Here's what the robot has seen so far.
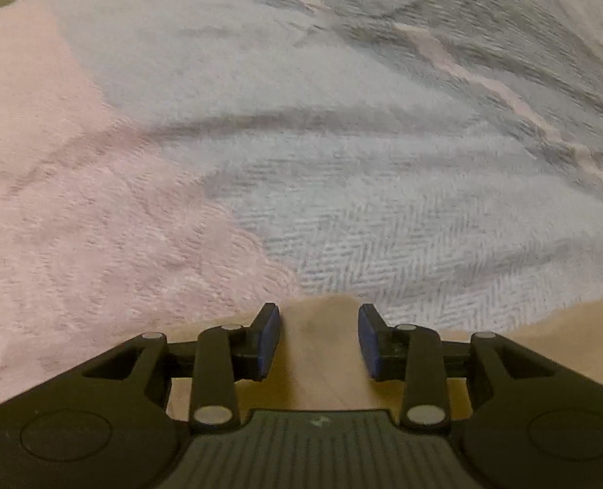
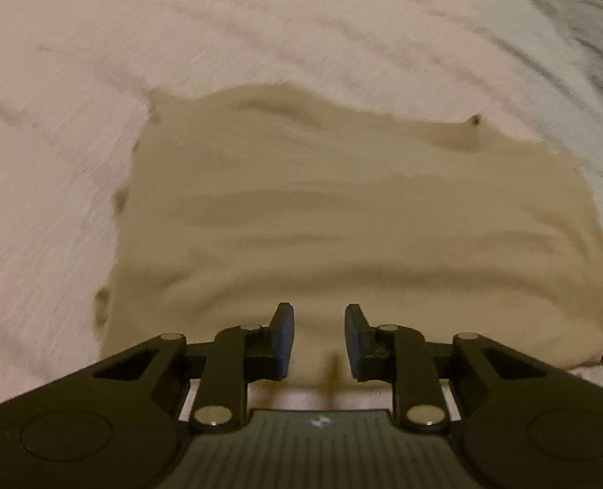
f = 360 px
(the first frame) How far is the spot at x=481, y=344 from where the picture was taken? I'd estimate 0.088m.
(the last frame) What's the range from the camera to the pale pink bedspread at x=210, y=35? Approximately 0.365m.
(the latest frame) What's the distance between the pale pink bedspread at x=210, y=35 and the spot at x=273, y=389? approx 0.377m
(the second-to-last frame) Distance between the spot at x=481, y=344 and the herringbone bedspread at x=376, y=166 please 0.159m
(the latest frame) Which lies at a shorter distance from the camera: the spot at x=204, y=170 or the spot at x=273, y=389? Pretty sure it's the spot at x=273, y=389.
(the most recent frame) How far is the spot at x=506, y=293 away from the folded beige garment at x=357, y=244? It's about 0.127m.
